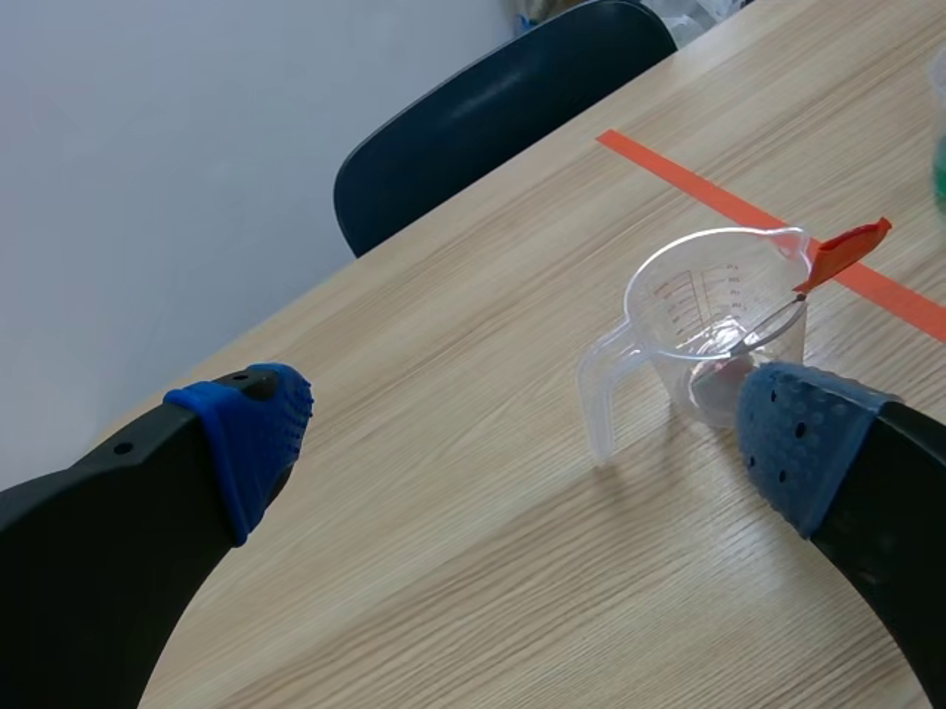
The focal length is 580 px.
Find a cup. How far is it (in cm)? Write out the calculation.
Pixel: (701, 294)
Edge pixels: (670, 243), (722, 425)
Span in pixels = √((722 - 670)² + (425 - 243)²) = 189 px
Physical span ≈ 10.9 cm
Distance = focal length · physical span / span in pixels = 580 · 10.9 / 189 = 33.4 cm
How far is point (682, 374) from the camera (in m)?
0.303
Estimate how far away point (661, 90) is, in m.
0.609
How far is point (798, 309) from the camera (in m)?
0.271
